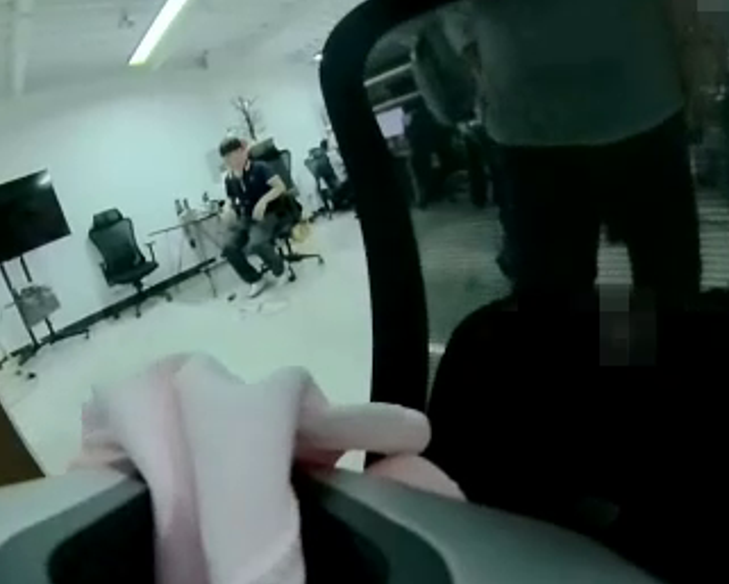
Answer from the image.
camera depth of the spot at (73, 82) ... 2.54 metres
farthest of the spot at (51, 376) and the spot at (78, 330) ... The spot at (78, 330)
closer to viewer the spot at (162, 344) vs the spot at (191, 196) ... The spot at (162, 344)
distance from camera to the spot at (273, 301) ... 2.64 metres
